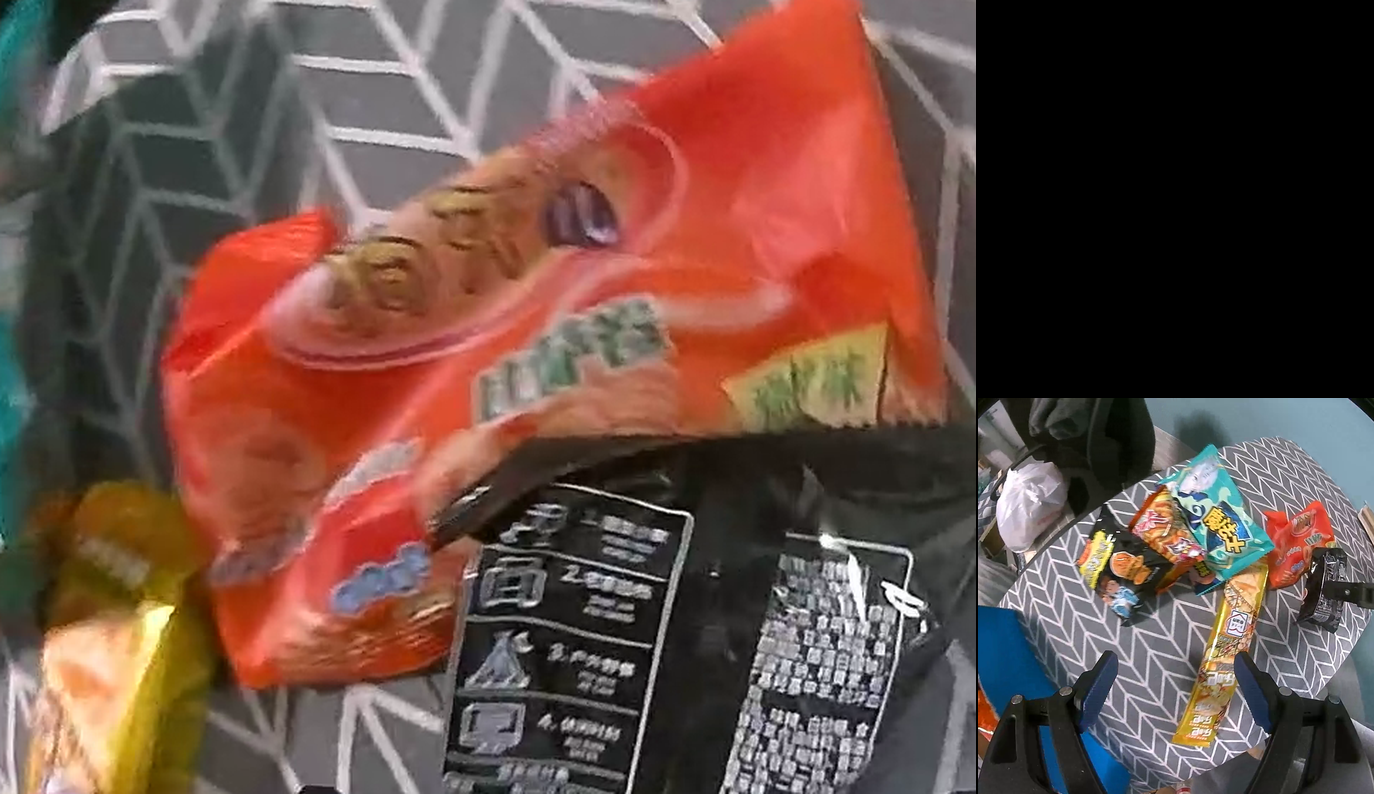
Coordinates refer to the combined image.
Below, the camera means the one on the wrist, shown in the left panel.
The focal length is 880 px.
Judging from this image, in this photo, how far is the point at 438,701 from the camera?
0.168 meters

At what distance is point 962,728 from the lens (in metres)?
0.126

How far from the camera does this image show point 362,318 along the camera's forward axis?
0.492ft

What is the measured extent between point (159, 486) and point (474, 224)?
0.107 meters

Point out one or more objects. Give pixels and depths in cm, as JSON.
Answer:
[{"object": "orange packet", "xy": [568, 269], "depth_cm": 14.3}]

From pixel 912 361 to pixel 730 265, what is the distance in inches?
1.28

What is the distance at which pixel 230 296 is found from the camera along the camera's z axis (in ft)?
0.529

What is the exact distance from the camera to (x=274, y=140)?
20.6 cm

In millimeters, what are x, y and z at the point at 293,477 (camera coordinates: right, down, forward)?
(-36, 14, 159)

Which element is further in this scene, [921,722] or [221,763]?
[221,763]

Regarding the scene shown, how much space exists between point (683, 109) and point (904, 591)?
8.5 cm

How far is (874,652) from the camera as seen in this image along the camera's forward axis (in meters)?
0.119

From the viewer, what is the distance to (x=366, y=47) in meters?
0.201

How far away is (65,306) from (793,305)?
0.194m

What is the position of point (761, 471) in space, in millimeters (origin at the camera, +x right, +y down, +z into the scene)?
(40, 10, 125)

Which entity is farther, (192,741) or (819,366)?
(192,741)

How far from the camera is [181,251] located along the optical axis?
21.3 cm
